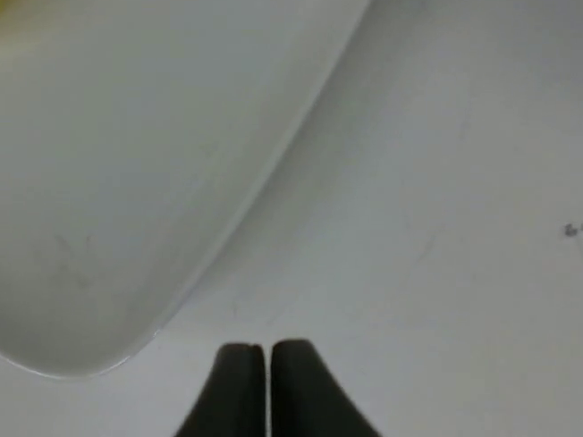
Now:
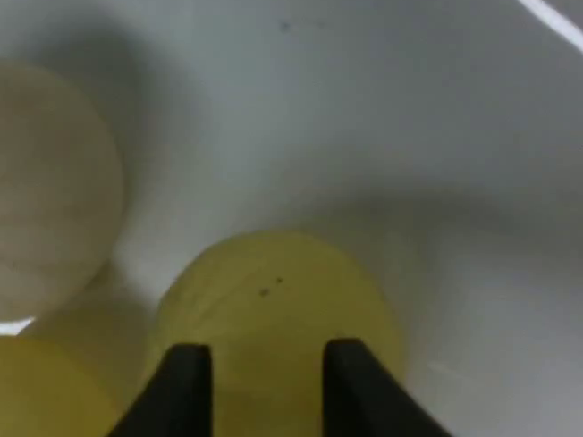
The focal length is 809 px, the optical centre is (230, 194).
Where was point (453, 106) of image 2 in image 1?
out of view
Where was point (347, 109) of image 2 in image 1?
out of view
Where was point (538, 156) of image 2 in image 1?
out of view
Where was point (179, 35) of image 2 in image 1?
out of view
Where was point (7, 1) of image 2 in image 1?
out of view
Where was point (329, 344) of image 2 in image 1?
on the gripper
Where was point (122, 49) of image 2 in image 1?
out of view
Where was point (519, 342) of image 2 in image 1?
out of view
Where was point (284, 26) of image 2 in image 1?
out of view
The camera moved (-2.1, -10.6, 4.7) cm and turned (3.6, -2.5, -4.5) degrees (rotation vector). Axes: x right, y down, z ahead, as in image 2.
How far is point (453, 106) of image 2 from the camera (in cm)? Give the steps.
Same point in image 1: out of view, so can't triangulate
Estimated depth ≈ 15.8 cm
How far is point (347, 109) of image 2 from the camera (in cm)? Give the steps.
Same point in image 1: out of view, so can't triangulate
Estimated depth ≈ 16.6 cm
